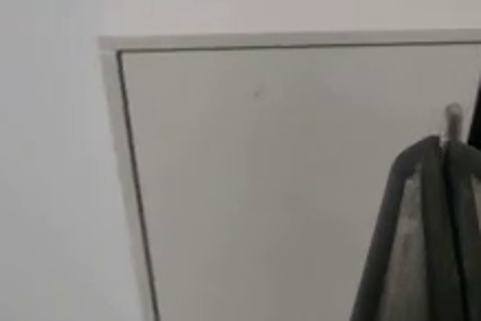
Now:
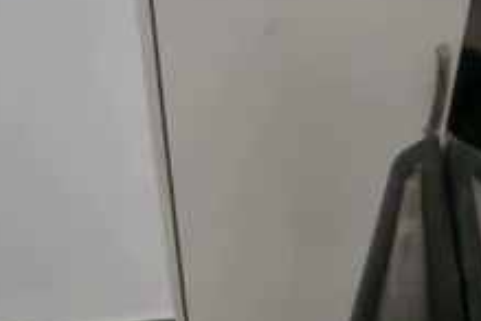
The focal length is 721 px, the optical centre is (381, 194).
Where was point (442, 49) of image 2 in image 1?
[453, 108]
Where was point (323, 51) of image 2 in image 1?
[318, 114]
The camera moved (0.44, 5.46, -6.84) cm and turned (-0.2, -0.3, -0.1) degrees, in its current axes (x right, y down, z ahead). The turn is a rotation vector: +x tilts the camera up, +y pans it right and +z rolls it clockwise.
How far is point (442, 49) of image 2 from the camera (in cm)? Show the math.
Same point in image 1: (453, 108)
Lens distortion: small
With the camera's turn undone = (453, 108) rotated by (0.2, 0.3, 0.1) degrees = (457, 106)
Disparity in y = 106 − 49 = 57 px
Pixels from centre = 106 − 194 = -88 px
Depth = (focal length × move down − pixels from centre × move ahead) / disparity = (721 × 5.46 − (-88) × (-6.84)) / 57 = (3936.66 − 601.92) / 57 = 3334.74 / 57 = 58.5 cm
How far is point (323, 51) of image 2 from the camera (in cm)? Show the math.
Same point in image 1: (318, 114)
Lens distortion: small
With the camera's turn undone = (318, 114) rotated by (0.2, 0.3, 0.1) degrees = (322, 111)
Disparity in y = 111 − 51 = 60 px
Pixels from centre = 111 − 194 = -83 px
Depth = (focal length × move down − pixels from centre × move ahead) / disparity = (721 × 5.46 − (-83) × (-6.84)) / 60 = (3936.66 − 567.72) / 60 = 3368.94 / 60 = 56.1 cm
